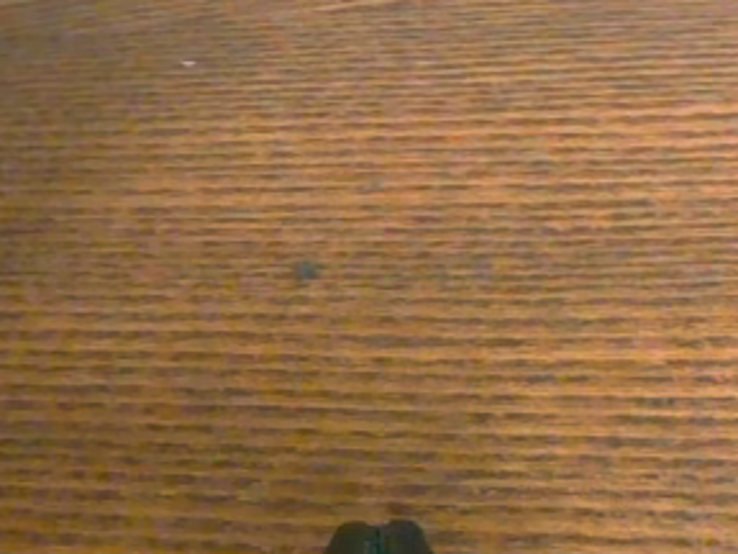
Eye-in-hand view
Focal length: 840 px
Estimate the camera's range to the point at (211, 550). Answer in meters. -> approximately 0.110 meters
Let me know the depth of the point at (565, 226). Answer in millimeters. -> approximately 119 millimeters
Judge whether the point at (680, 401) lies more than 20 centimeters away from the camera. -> nope
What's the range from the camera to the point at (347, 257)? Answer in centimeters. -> approximately 12.3 centimeters
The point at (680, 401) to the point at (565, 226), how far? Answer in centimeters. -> approximately 2.9 centimeters
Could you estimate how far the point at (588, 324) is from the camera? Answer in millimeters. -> approximately 113 millimeters
